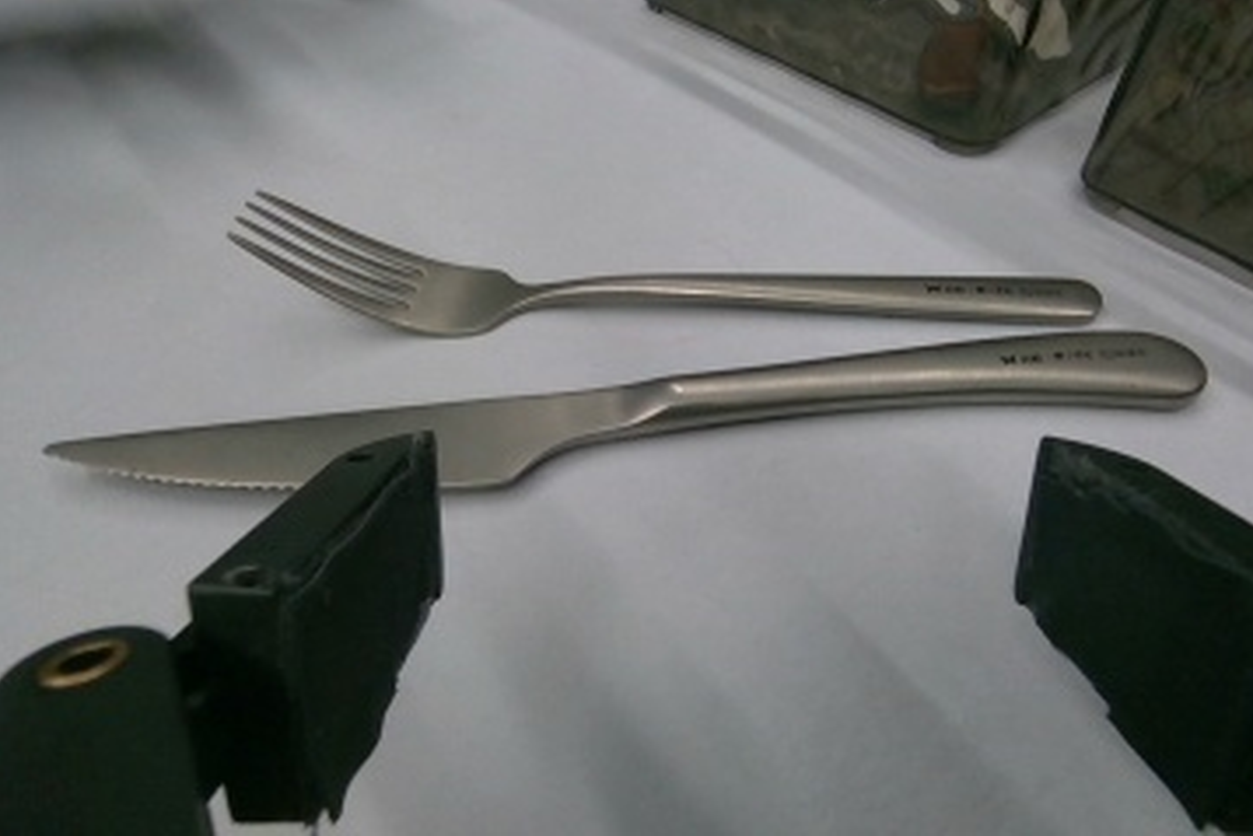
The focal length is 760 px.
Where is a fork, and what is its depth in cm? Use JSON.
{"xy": [425, 295], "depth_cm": 18.0}
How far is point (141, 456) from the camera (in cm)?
15.0
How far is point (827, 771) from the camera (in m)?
0.11
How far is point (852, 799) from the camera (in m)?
0.11
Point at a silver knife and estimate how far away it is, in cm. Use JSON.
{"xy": [1083, 369], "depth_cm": 14.9}
